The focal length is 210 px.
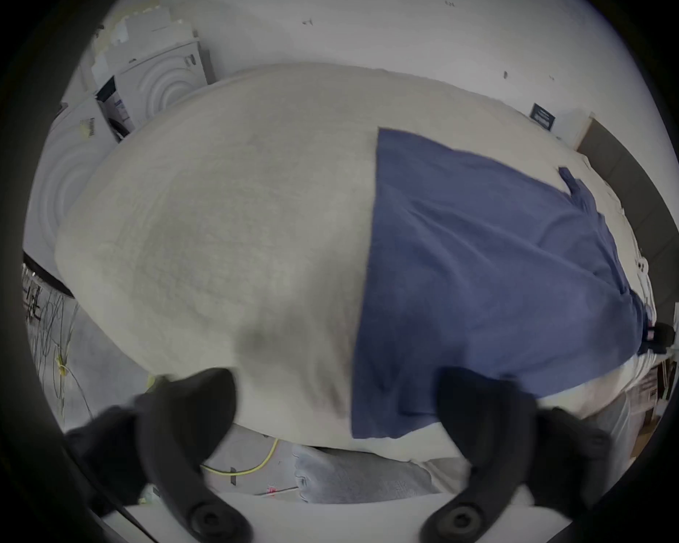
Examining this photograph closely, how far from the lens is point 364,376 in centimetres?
12.6

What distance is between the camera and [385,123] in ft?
0.87

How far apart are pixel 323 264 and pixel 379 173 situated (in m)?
0.12

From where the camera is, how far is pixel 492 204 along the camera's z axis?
0.640ft

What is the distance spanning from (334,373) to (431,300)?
0.292 ft

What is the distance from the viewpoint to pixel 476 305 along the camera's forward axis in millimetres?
146

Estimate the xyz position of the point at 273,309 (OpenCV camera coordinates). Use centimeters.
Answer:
(-4.7, 2.8, 14.3)

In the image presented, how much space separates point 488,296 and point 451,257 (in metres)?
0.05

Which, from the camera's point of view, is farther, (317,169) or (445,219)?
(317,169)

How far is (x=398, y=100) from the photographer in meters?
0.33

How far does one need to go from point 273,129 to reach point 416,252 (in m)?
0.27

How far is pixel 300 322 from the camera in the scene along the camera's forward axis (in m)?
0.14

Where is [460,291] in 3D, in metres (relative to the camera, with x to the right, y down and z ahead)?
(0.099, 0.016, 0.150)

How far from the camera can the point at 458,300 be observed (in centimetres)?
14.7

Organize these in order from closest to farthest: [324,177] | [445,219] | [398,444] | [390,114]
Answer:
[398,444] < [445,219] < [324,177] < [390,114]

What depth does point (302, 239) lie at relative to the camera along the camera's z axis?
0.17 meters

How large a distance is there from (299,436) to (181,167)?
36.3 centimetres

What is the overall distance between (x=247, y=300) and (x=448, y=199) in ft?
0.71

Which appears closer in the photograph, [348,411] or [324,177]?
[348,411]

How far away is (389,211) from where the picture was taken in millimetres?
180

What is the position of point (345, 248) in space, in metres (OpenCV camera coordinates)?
(0.005, -0.018, 0.165)

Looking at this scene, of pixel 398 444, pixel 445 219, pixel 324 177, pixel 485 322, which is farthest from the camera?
pixel 324 177

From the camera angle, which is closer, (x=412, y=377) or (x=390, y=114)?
(x=412, y=377)
